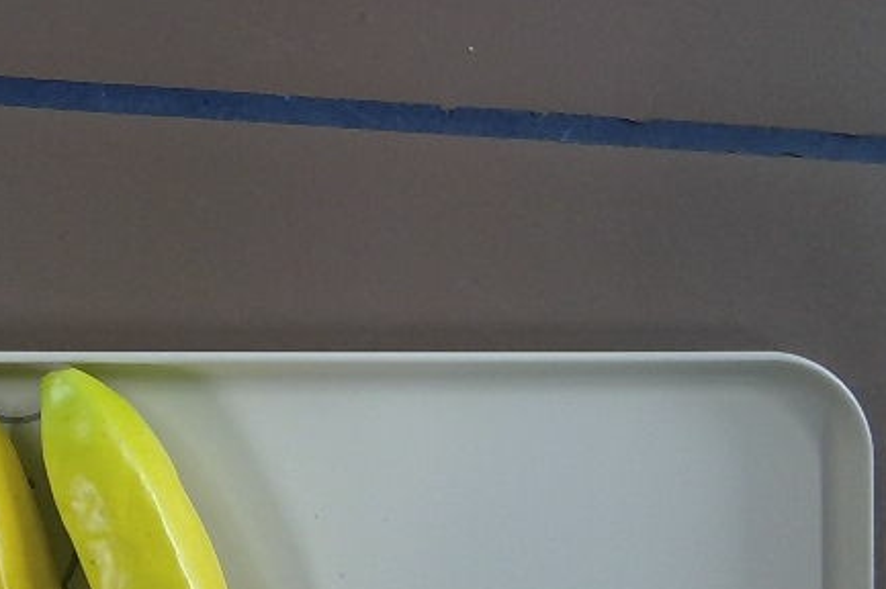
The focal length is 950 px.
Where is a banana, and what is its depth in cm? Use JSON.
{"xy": [131, 520], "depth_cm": 28.3}
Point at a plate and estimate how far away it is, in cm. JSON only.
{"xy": [471, 540], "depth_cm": 31.7}
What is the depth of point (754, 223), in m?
0.325
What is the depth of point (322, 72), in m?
0.322
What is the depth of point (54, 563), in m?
0.302
